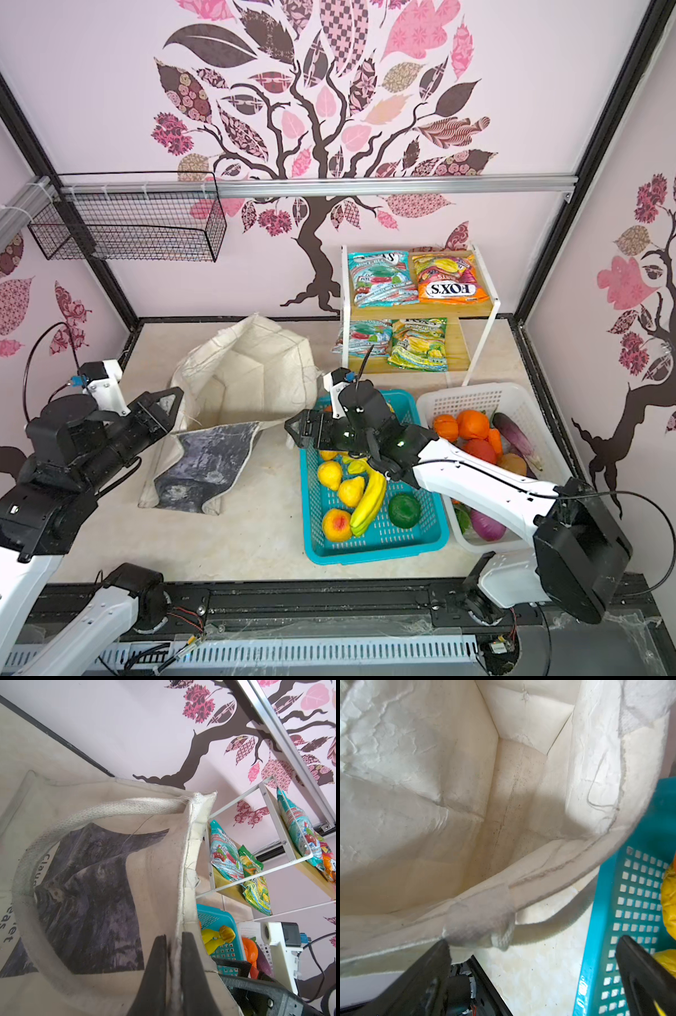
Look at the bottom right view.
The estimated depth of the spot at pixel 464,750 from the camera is 237 mm.
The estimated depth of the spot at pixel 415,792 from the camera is 209 mm.
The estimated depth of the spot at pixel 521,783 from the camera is 306 mm.
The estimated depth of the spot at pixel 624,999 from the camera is 164 mm.
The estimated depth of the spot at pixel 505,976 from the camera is 377 mm.
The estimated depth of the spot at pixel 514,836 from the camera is 317 mm.
